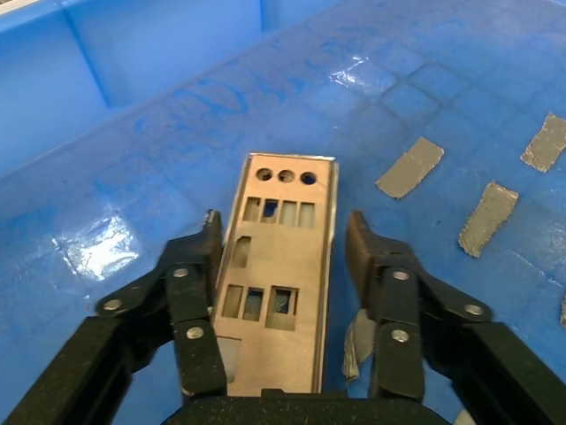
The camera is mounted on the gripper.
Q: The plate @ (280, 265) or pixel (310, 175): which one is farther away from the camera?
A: It would be pixel (310, 175).
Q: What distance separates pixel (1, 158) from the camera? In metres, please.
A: The depth is 0.217 metres.
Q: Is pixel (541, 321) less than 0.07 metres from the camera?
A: No.
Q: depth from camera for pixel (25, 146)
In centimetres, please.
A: Close to 22.1 centimetres.
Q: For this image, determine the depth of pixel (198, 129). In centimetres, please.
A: Its depth is about 24.1 centimetres.
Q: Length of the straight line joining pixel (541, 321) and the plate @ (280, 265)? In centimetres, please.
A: Close to 11.5 centimetres.
